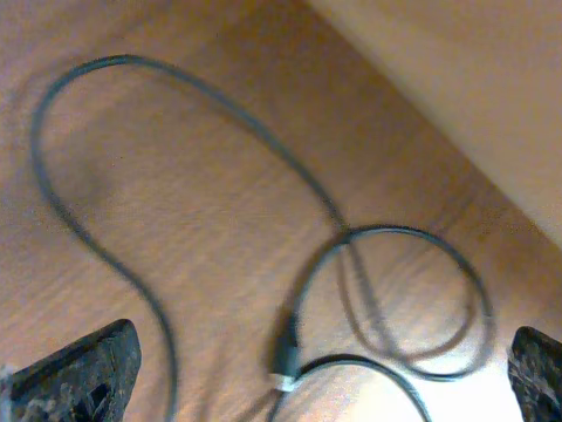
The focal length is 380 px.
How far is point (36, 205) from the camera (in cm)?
27.3
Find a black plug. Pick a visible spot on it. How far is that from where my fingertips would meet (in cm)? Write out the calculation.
Where the fingertips would meet: pixel (327, 349), depth: about 9.5 cm
Black plug: pixel (286, 365), depth: about 27.0 cm
Ahead = object depth - fingertip depth = 27.0 - 9.5 = 17.5 cm
Right of the fingertips: about -3.0 cm
Down from the fingertips: about 7.6 cm
Straight-line distance = sqrt(ahead^2 + right^2 + down^2) = sqrt(17.5^2 + (-3.0)^2 + 7.6^2) = 19.3 cm
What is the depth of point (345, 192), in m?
0.321
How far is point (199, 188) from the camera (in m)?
0.299
